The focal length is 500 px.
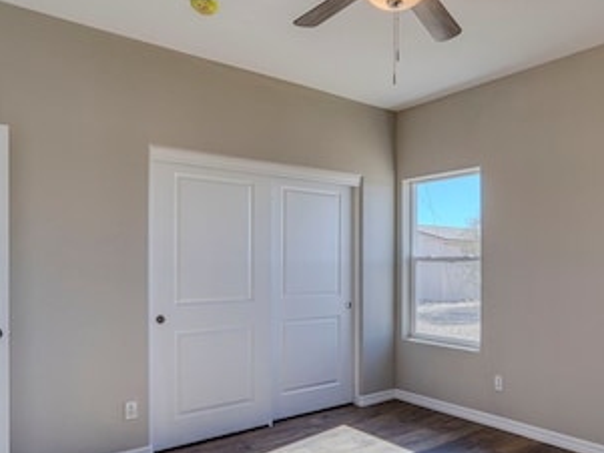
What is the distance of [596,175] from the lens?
10.3 ft

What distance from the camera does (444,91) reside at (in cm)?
422

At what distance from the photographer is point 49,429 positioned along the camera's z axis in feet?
10.4

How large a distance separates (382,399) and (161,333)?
212 centimetres

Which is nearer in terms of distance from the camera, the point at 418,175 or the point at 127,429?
the point at 127,429

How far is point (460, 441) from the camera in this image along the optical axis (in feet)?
11.2

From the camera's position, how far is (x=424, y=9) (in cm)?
223

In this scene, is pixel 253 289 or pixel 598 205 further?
pixel 253 289

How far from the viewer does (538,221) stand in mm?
3473

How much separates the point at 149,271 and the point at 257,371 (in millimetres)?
1158

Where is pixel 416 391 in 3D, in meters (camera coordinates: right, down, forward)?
(1.08, 1.54, 4.43)

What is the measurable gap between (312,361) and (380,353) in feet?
2.37

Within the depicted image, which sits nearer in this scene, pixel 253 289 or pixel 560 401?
pixel 560 401

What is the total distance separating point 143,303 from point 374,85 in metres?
2.45

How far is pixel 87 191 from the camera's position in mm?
3412

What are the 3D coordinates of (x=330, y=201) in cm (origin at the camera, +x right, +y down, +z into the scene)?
(29, -21, 449)

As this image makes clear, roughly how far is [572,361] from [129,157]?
3313 mm

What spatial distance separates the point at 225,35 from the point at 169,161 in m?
0.94

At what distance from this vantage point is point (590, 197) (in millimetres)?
3157

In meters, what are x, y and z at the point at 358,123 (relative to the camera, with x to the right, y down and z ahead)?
(0.56, -0.93, 4.62)

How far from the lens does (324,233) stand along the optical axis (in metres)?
4.45
